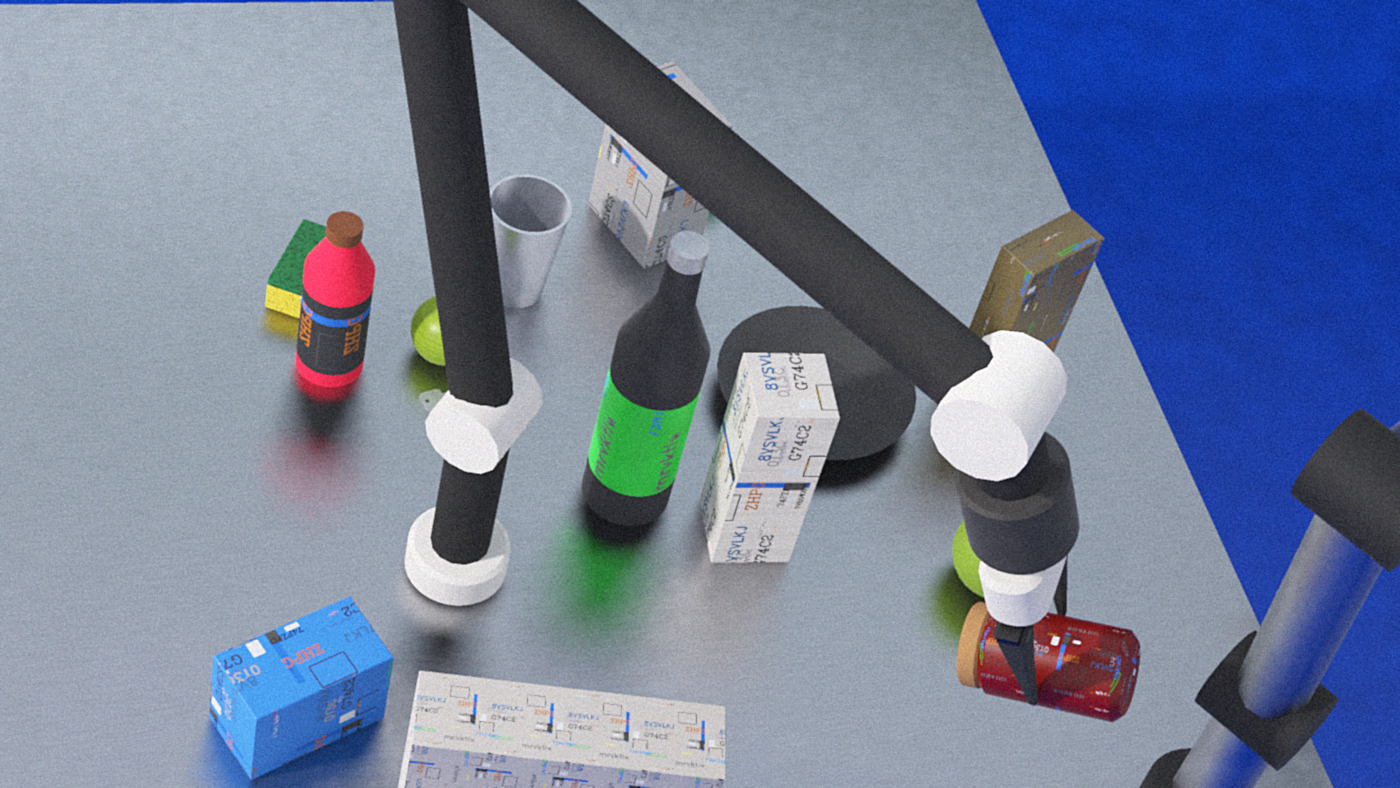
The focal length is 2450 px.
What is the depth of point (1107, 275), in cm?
327.3
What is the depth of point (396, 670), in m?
1.92
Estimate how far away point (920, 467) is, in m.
2.17
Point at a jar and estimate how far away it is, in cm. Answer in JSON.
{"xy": [1063, 664], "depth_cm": 170.7}
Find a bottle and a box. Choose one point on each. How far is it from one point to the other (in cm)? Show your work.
Bottle: pixel (650, 394), depth ≈ 193.9 cm
Box: pixel (768, 456), depth ≈ 195.4 cm
Offset across the image ≈ 10.6 cm
Depth offset = 195.4 - 193.9 = 1.5 cm
Straight-line distance = √(offset across the image² + depth offset²) = √(10.6² + 1.5²) = 10.7 cm
